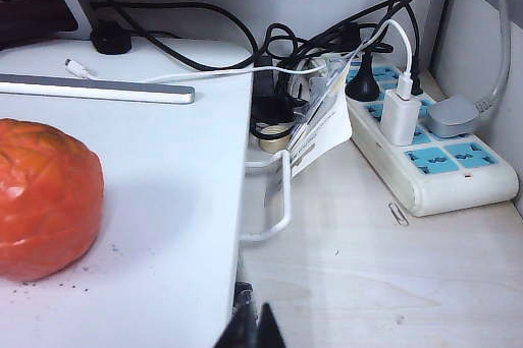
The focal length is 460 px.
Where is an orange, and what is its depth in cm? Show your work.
Position in the image: (29, 198)
Opposite edges: (36, 122), (36, 280)
Span in the image = 280 - 122 = 158 px
Physical span ≈ 7.5 cm
Depth = focal length × physical span / span in the image = 460 × 7.5 / 158 = 21.8 cm
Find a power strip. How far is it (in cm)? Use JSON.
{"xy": [426, 145], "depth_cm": 41.2}
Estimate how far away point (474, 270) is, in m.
0.337
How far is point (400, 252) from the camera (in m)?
0.347
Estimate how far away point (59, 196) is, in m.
0.209
